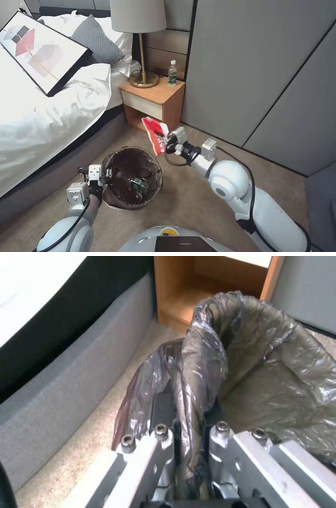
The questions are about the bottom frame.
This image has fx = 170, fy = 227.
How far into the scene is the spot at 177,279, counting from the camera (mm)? Approx. 799 millimeters
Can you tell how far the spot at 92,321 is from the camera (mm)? Approx. 504 millimeters
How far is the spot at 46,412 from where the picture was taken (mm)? Approx. 447 millimeters
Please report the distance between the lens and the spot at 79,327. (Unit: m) Approx. 0.476 meters
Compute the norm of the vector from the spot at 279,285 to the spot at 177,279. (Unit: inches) Approx. 17.3 inches
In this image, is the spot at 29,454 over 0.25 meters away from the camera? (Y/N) Y
